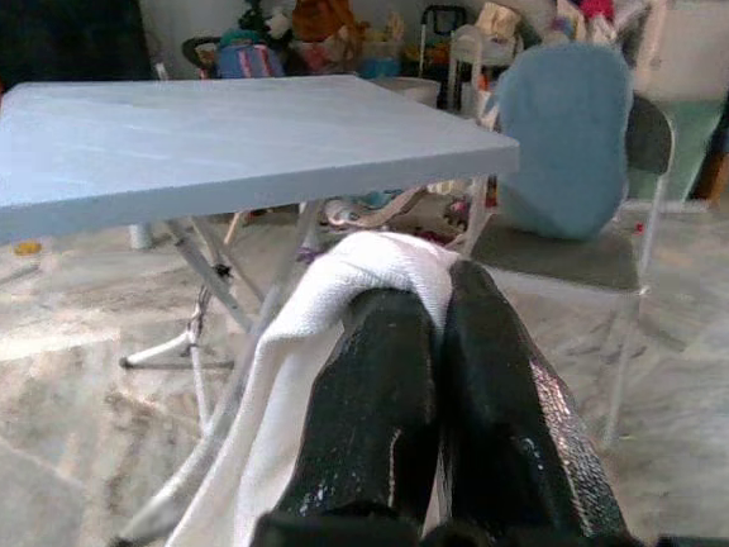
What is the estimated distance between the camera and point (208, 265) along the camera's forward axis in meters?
0.88

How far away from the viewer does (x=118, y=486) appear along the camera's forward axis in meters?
1.07

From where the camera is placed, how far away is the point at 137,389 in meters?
1.32

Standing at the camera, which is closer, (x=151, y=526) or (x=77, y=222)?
(x=77, y=222)

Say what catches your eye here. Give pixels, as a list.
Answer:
- cloth [294, 348]

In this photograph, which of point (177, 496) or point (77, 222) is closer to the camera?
point (77, 222)

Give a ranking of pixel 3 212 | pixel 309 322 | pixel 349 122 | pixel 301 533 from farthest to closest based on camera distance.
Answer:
pixel 349 122, pixel 3 212, pixel 309 322, pixel 301 533

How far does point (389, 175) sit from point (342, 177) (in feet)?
0.22

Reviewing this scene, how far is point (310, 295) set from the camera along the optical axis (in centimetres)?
8.9

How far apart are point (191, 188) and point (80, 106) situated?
51.7cm

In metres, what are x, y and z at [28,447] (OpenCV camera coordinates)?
(-0.741, 0.384, 1.151)

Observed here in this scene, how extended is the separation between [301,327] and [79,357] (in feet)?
5.09

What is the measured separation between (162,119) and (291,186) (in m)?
0.38

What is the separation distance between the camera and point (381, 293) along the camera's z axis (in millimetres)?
80

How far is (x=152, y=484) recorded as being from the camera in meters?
1.07

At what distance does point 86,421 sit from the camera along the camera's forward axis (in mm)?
1220

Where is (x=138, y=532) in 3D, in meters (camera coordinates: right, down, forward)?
(-0.417, 0.478, 0.960)

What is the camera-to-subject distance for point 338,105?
95.6 cm
